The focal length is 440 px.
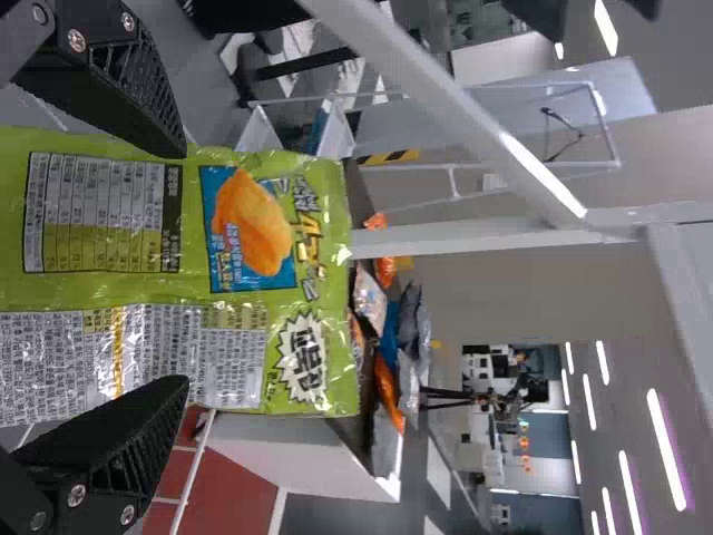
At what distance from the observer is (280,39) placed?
96.22 inches

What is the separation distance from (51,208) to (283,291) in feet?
0.373

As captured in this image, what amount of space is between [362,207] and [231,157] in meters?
1.182

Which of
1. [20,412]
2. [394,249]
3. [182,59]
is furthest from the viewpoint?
[182,59]

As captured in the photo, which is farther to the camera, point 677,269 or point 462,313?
point 462,313

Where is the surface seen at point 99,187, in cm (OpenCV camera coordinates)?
(-12.3, -3.6, 20.5)

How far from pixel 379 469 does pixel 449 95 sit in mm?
1329

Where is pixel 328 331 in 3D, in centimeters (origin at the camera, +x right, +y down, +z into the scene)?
(-2.0, 4.0, 26.1)

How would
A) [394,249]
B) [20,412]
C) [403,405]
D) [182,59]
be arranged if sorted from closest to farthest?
[20,412] → [394,249] → [403,405] → [182,59]

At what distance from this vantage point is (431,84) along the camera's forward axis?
0.197 metres

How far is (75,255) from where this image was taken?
0.199 m

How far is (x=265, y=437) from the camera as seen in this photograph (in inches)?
60.85

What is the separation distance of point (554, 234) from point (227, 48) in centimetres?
215.8

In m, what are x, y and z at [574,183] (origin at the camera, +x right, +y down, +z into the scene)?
(0.858, -0.330, 1.762)

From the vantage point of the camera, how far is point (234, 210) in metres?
0.231

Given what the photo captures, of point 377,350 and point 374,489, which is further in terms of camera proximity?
point 374,489

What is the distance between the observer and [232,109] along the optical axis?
2049mm

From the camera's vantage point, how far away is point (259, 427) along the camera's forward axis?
1.581m

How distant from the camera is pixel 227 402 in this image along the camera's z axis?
23.3 cm

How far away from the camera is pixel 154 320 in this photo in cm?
21.8

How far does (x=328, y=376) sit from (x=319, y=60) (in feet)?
6.683

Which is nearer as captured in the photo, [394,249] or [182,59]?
[394,249]

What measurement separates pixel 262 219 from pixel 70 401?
0.126 m
